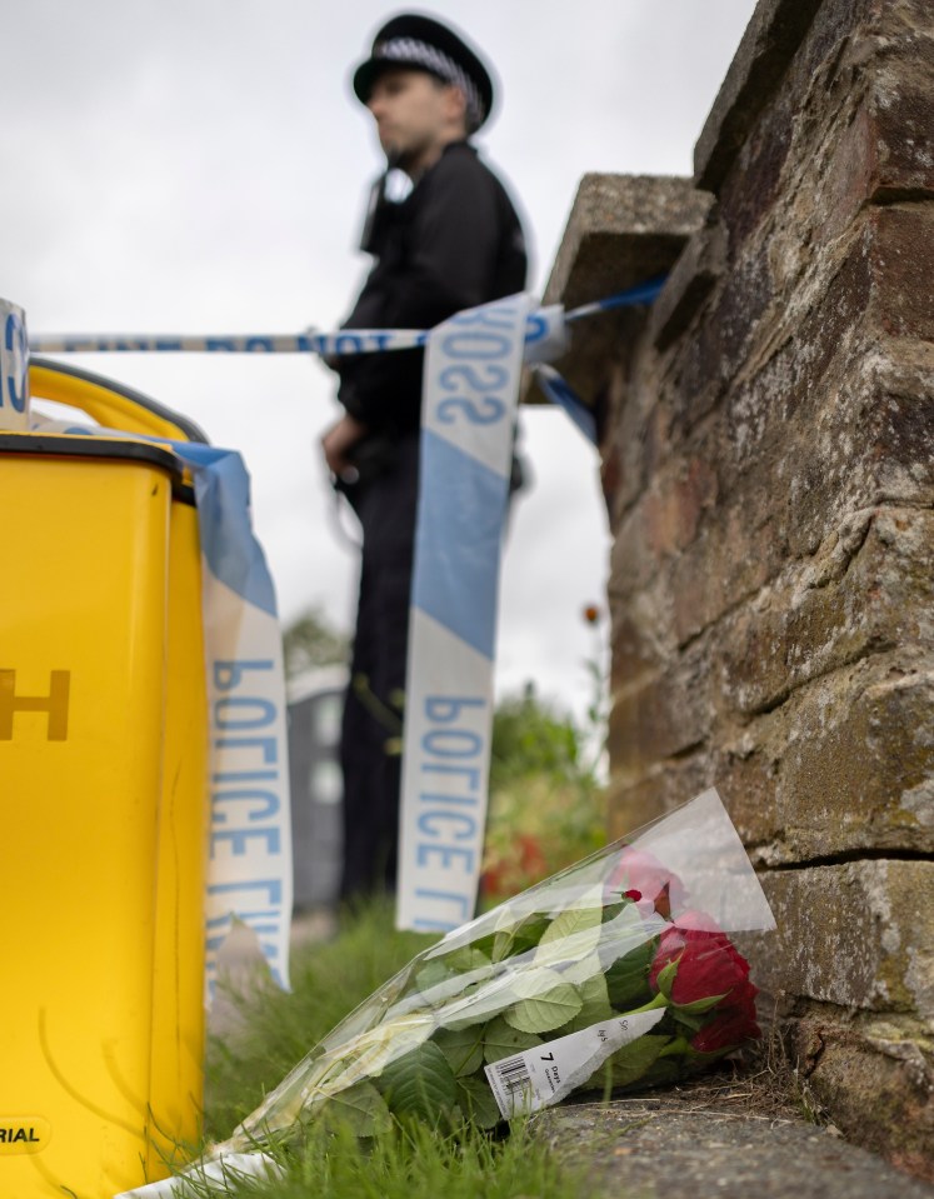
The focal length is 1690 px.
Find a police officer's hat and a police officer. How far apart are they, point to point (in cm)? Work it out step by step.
Police officer's hat: at (429, 58), depth ≈ 337.9 cm
Police officer: at (385, 389), depth ≈ 319.4 cm
Gap in the image plane ≈ 69.0 cm
Depth gap = 337.9 - 319.4 = 18.5 cm
Straight-line distance = √(gap in the image plane² + depth gap²) = √(69.0² + 18.5²) = 71.4 cm
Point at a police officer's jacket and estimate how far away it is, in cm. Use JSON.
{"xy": [430, 279], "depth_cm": 308.5}
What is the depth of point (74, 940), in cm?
206.2
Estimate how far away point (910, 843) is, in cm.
185.5
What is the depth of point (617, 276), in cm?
266.7
